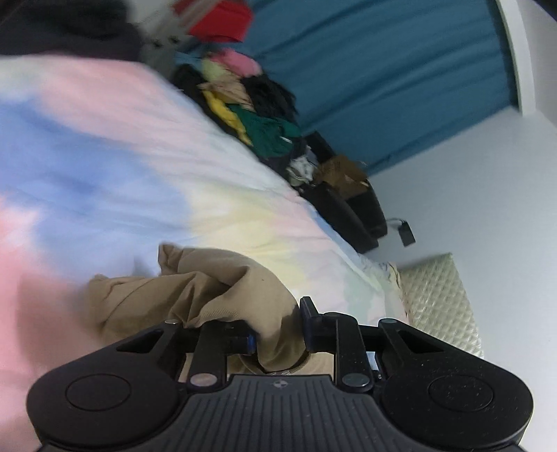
Q: depth from camera for the spot at pixel 335,305
A: Approx. 0.79 meters.
Q: Going by depth from the camera, is the spot at pixel 398,298 the nearer one relative to the spot at pixel 412,229? Return a boolean.
A: True
Q: So which is further, the spot at pixel 130,417 or the spot at pixel 379,111?
A: The spot at pixel 379,111.
